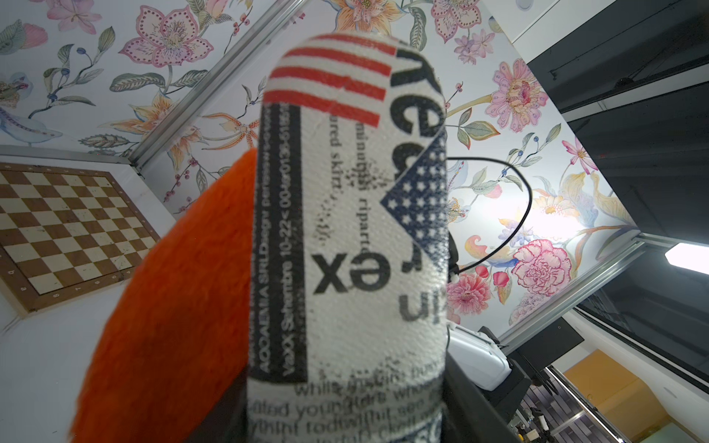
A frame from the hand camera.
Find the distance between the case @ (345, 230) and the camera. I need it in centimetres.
roughly 6.2 cm
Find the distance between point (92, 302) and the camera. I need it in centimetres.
roughly 38.3 cm
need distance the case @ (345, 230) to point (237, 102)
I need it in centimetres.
roughly 75.9 cm
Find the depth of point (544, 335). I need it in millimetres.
roughly 788 mm
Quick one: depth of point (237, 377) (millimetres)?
roughly 84 mm
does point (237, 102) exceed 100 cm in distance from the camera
no
